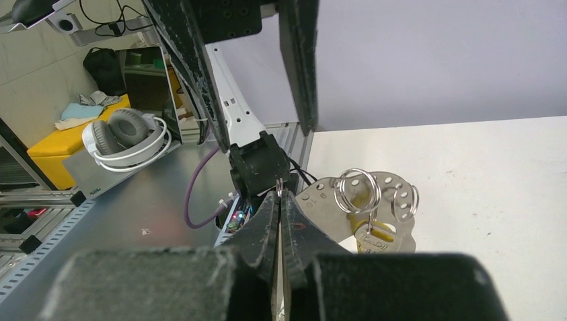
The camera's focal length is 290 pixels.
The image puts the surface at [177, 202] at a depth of 58.0 cm.
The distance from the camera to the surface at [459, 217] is 41.7 cm.
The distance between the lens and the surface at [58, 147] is 205.2 cm.
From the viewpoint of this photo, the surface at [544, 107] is 59.5 cm away.
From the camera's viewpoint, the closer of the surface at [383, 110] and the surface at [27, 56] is the surface at [383, 110].
